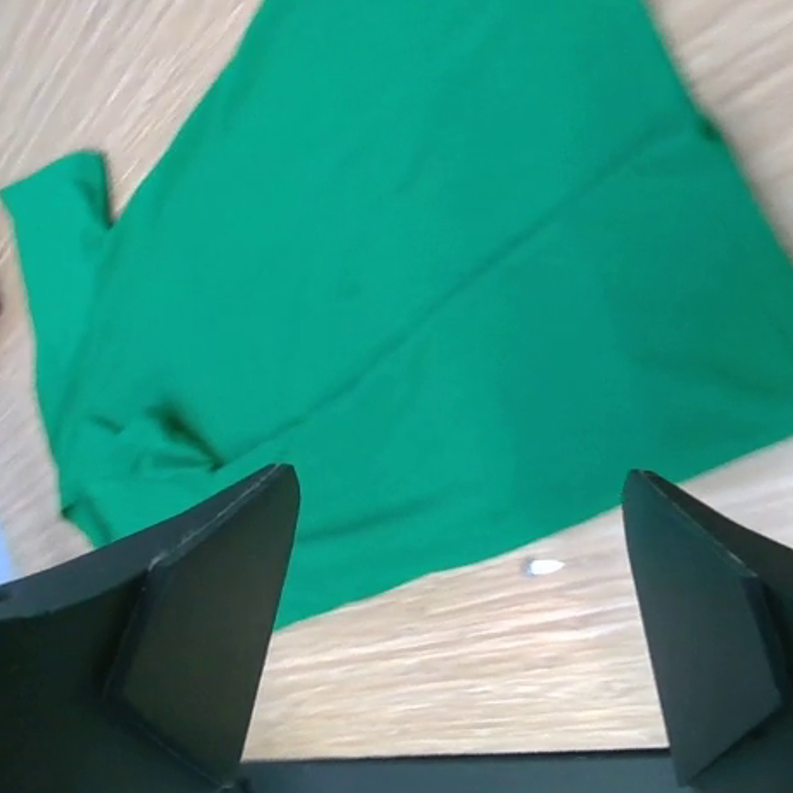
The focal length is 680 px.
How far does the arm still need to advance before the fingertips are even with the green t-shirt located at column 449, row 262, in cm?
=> About 17.4 centimeters along the axis.
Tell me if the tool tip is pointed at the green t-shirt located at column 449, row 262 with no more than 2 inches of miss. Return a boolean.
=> False
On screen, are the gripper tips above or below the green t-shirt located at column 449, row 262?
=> In the picture, the gripper tips are below the green t-shirt located at column 449, row 262.
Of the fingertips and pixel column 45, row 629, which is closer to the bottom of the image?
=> Pixel column 45, row 629 is nearer the bottom of the image than the fingertips.
